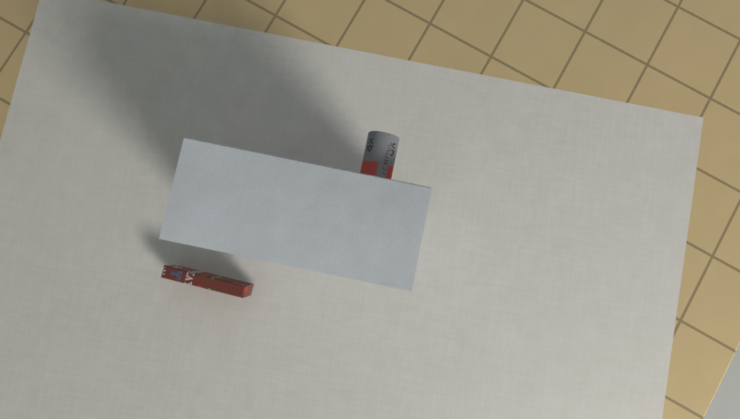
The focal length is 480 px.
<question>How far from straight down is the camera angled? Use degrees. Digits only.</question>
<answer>6</answer>
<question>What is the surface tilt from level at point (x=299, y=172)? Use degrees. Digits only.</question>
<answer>0</answer>
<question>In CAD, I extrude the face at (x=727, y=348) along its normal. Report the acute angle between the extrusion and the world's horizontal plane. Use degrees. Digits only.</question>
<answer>90</answer>
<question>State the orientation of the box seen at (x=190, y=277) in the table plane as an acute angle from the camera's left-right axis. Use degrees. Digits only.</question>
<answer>14</answer>
